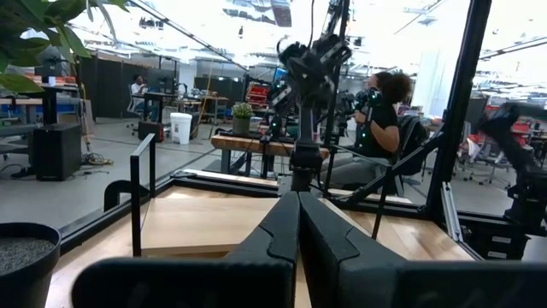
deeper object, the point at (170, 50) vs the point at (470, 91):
the point at (170, 50)
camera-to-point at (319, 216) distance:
8 centimetres
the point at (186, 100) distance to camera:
544 centimetres
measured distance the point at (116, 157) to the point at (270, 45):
320 centimetres
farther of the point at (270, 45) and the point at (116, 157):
the point at (270, 45)
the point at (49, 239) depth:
31 centimetres
